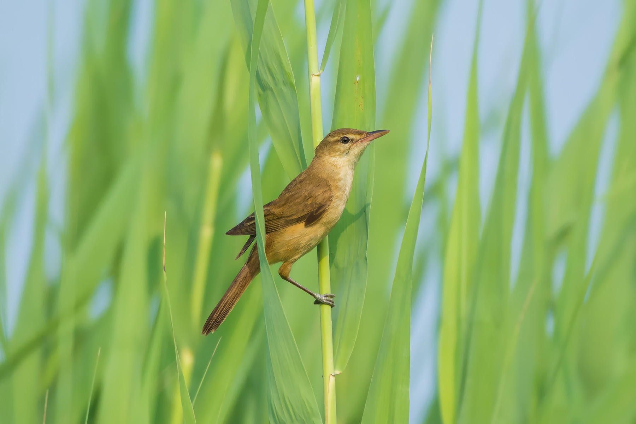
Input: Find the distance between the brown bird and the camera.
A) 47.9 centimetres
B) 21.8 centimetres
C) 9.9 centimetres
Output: A)
